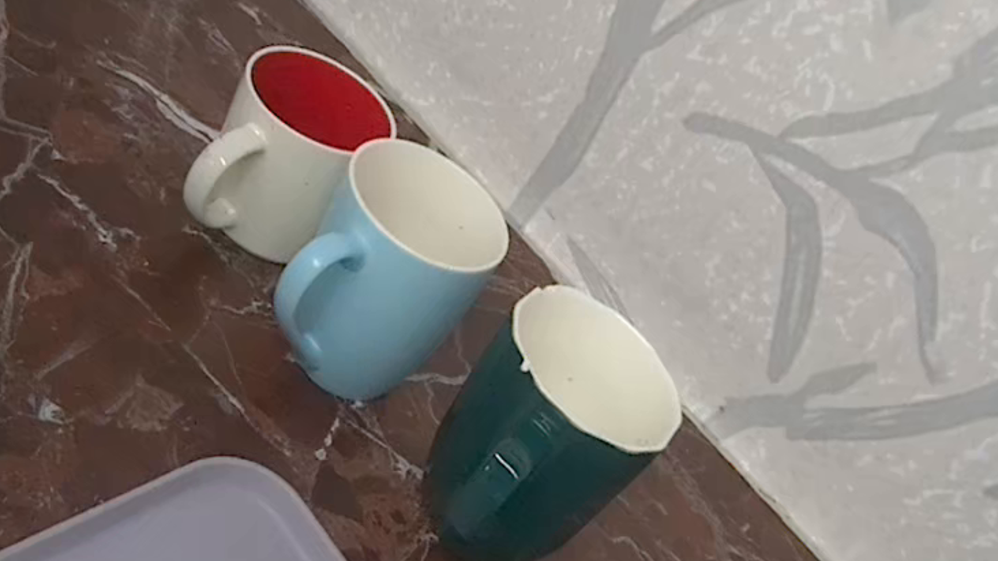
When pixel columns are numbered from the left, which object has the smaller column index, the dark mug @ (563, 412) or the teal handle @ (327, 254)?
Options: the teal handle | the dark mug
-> the teal handle
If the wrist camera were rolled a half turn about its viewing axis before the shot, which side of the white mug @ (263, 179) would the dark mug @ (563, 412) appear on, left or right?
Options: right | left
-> left
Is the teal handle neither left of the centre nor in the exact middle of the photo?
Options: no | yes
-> no
